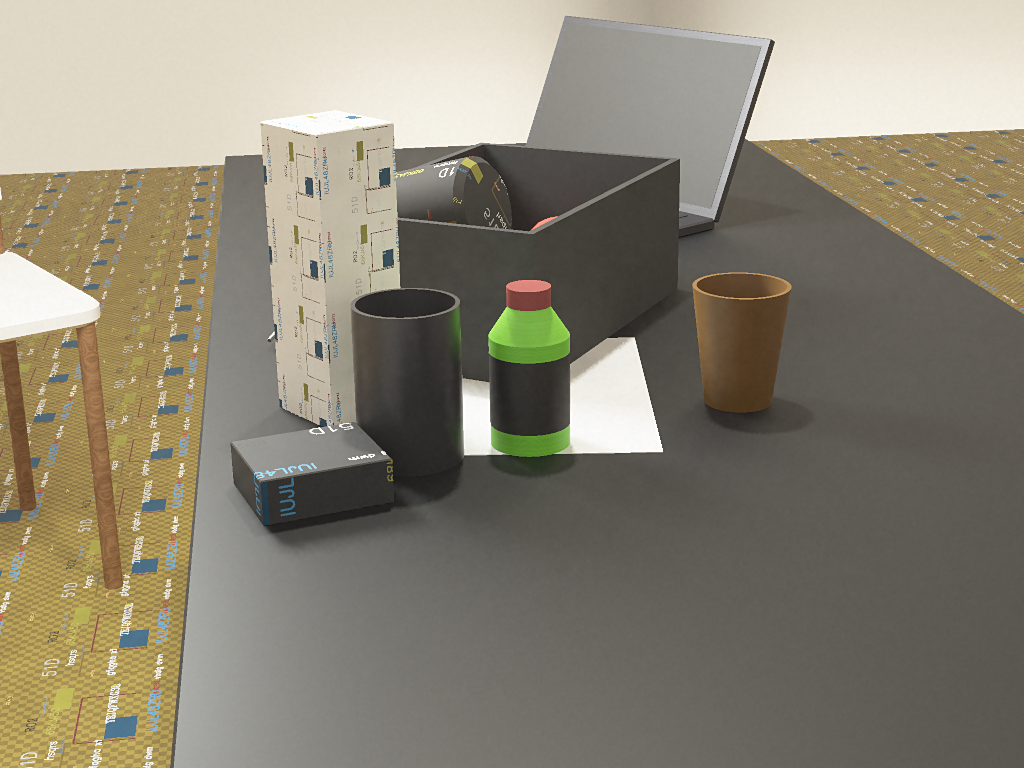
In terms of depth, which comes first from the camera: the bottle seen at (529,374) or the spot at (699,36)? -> Pretty sure it's the bottle seen at (529,374).
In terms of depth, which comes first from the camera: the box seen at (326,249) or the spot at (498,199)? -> Pretty sure it's the box seen at (326,249).
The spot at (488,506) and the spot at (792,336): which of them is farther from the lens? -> Looks like the spot at (792,336).
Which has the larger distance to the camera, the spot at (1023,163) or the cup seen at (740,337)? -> The farther one is the spot at (1023,163).
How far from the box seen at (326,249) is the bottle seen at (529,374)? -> The distance is about 0.164 m.
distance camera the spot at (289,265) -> 1.111 m.
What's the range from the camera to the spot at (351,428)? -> The camera is 1.042 m from the spot at (351,428).
